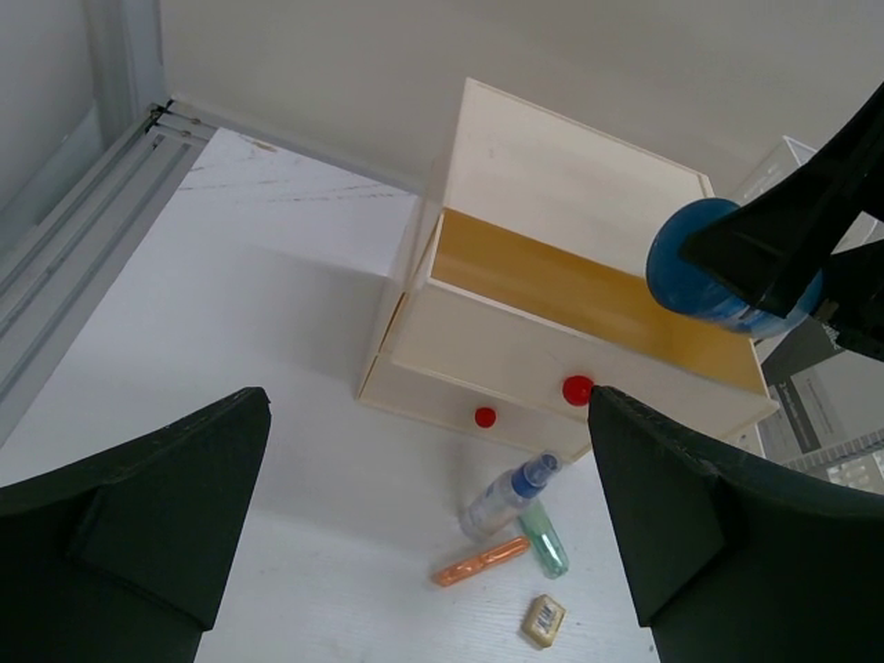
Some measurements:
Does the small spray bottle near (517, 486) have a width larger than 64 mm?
no

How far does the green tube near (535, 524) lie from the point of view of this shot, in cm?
Roughly 47.6 cm from the viewpoint.

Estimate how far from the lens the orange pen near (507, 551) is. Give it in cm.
Around 44.0 cm.

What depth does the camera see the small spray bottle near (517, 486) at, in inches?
Roughly 15.4 in from the viewpoint.

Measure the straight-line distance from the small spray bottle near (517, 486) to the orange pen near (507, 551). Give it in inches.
Roughly 3.2 in in a straight line.

